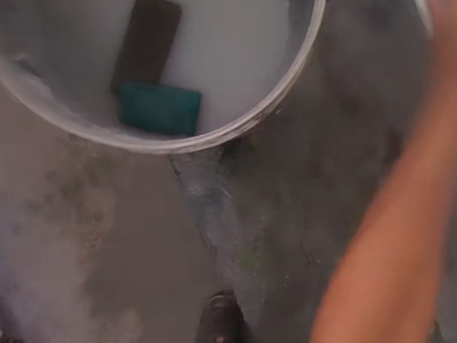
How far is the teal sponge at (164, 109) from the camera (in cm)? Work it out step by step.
Endpoints: (119, 102), (198, 115)
True span ≈ 9.6 cm
Span in the image = √((198 - 119)² + (115 - 102)²) = 80 px
Focal length ≈ 370 px
Distance from the camera = focal length · true span / span in the image = 370 · 9.6 / 80 = 44.4 cm
